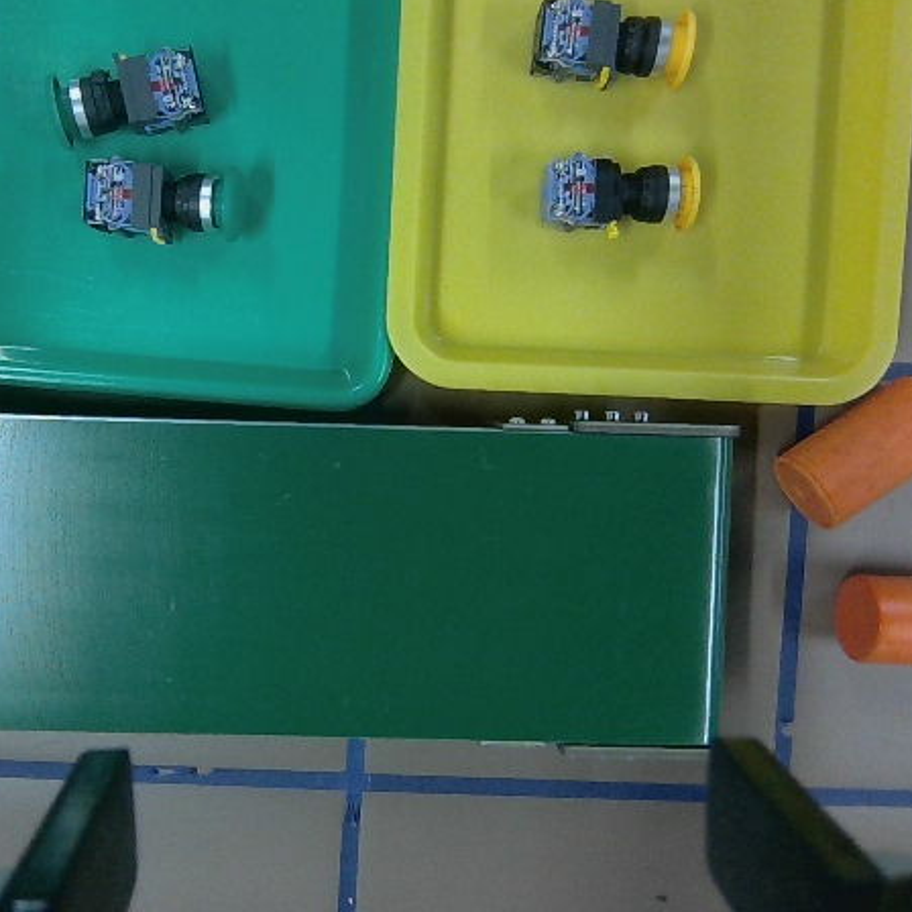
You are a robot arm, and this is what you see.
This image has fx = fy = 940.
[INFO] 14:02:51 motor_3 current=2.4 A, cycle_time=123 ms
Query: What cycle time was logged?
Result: The logged cycle time was 123 ms.
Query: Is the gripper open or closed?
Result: It is open
Query: does the gripper need to shift left to line up with the green tray at column 300, row 283
Result: Yes.
Query: How much does the wrist need to advance for the fingertips to be even with the green tray at column 300, row 283? No need to be exact.
Result: Approximately 36 centimetres.
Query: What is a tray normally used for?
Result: Holding or carrying items
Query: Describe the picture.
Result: A gripper's view shows a green tray and a yellow tray each holding two push-button switches, above a dark green flat surface, with two orange cylinders to the right and blue tape lines on the table.
